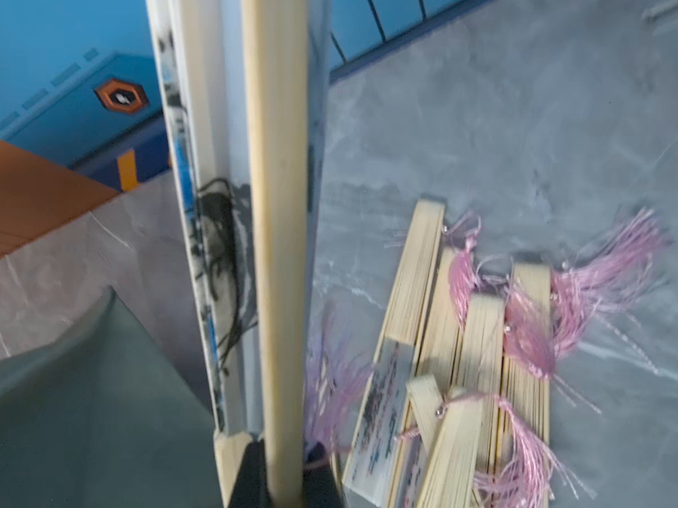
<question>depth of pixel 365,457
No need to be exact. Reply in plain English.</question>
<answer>27 centimetres or so.</answer>
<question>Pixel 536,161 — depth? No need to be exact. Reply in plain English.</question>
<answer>The camera is 29 centimetres from pixel 536,161.</answer>
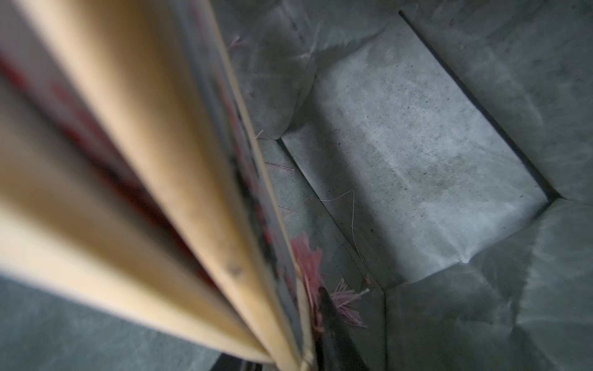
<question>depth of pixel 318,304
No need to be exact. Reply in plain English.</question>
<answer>8 centimetres or so.</answer>
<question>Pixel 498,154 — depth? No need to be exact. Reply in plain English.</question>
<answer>The camera is 19 centimetres from pixel 498,154.</answer>
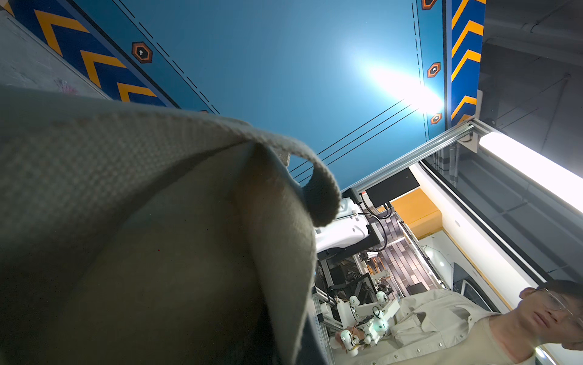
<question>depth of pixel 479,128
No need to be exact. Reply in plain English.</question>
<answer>75 centimetres or so.</answer>
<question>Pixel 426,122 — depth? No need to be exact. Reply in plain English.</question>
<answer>The camera is 76 centimetres from pixel 426,122.</answer>
